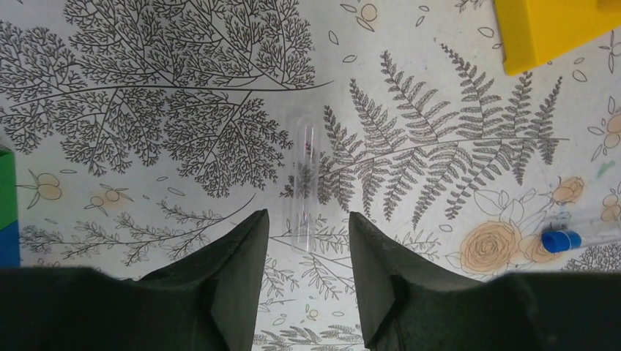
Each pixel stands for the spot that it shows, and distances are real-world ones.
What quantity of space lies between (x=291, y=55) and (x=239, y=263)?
3.90 inches

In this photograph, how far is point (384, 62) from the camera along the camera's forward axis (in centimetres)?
15.1

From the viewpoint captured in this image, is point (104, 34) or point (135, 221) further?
point (135, 221)

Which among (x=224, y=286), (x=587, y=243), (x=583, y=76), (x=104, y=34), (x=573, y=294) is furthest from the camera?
(x=587, y=243)

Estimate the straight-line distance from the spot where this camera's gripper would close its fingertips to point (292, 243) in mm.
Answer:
41

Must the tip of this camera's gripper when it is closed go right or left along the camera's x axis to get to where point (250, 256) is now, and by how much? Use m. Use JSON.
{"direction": "left", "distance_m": 0.019}

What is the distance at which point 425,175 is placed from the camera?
0.176 m

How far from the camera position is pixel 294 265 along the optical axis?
0.625ft

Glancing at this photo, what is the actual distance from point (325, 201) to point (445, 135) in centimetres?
7.4

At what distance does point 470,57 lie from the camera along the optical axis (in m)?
0.153

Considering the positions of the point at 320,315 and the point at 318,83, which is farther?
the point at 320,315

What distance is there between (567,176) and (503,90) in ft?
0.239

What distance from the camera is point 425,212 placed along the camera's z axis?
0.185 metres

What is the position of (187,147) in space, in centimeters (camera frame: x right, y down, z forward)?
(-6.2, -1.6, 15.8)

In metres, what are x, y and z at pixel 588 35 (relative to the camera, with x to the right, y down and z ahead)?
(0.125, -0.065, 0.142)

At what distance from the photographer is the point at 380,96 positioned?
157mm

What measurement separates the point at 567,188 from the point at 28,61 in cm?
28.9

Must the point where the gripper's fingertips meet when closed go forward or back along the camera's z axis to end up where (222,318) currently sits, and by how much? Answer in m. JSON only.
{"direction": "back", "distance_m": 0.074}

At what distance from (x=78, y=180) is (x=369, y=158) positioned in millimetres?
151

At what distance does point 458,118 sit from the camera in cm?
16.5

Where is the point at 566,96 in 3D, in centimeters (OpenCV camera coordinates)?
(13.6, -4.4, 16.6)

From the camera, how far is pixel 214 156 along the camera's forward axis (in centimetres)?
16.1

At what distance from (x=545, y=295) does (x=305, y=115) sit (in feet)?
0.443

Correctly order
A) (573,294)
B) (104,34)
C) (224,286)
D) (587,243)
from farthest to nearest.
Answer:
(587,243) → (104,34) → (224,286) → (573,294)

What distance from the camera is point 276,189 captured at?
17.1 centimetres

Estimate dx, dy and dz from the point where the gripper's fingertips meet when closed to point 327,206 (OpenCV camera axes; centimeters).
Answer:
(1.1, -0.3, 2.8)
